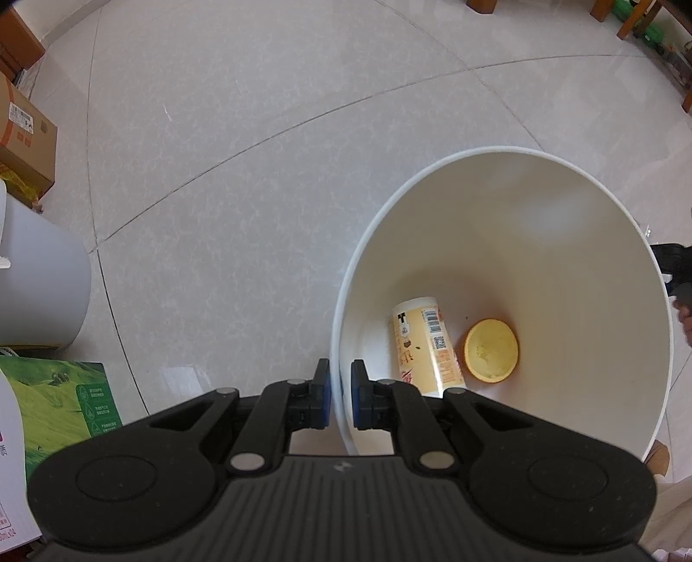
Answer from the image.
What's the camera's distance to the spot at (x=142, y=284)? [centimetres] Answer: approximately 42.0cm
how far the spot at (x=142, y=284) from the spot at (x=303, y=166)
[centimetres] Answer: approximately 28.9cm
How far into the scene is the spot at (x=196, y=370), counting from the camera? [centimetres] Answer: approximately 39.7cm
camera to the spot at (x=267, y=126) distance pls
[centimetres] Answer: approximately 47.3cm
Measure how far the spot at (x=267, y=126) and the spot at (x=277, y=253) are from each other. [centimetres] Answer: approximately 21.9cm
